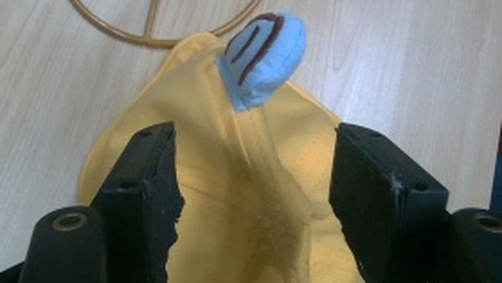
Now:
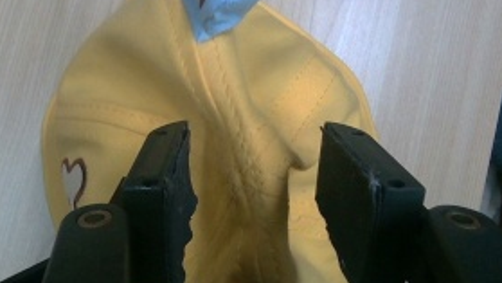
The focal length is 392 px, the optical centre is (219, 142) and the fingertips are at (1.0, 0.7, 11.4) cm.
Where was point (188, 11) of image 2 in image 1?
[226, 86]
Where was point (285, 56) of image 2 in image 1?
[303, 123]
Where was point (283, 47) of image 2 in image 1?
[301, 115]
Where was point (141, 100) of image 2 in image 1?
[181, 155]
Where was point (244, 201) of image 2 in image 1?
[273, 242]
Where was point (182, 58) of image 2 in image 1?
[223, 124]
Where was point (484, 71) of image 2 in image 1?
[478, 139]
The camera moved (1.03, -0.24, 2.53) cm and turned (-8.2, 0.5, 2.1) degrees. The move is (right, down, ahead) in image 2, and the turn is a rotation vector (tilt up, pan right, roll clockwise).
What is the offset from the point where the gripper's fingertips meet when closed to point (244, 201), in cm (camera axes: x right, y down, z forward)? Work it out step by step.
In image 1: (273, 242)
Lens distortion: small
With the camera's turn undone = (273, 242) rotated by (8.2, -0.5, -2.1) degrees = (271, 182)
Shift in x = 271 - 244 = 27 px
Pixels from centre = 271 - 219 = 52 px
Depth = (focal length * move right - pixels from centre * move ahead) / shift = (392 * 1.03 - 52 * 2.53) / 27 = (403.76 - 131.56) / 27 = 272.2 / 27 = 10.1 cm
Right of the camera = (x - centre x) * depth / focal length = (244 - 219) * 10.1 / 392 = 0.6 cm
Down from the camera = (y - centre y) * depth / focal length = (201 - 142) * 10.1 / 392 = 1.5 cm
Offset = (right, down, depth) - fingertips = (0.6, 1.5, 10.1) - (1.0, 0.7, 11.4) = (-0.4, 0.8, -1.3) cm
Between the fingers? yes
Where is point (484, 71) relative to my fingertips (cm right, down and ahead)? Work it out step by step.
In image 1: (478, 139)
Lens distortion: small
With the camera's turn undone = (478, 139) rotated by (8.2, -0.5, -2.1) degrees = (475, 73)
Shift in x = 475 - 484 = -9 px, too small to triangulate
Depth by eye ~ 24.8 cm
Right of the camera ~ 17.0 cm
Down from the camera ~ -4.6 cm
Offset = (right, down, depth) - fingertips = (17.0, -4.6, 24.8) - (1.0, 0.7, 11.4) = (16.0, -5.3, 13.4) cm
Between the fingers? no
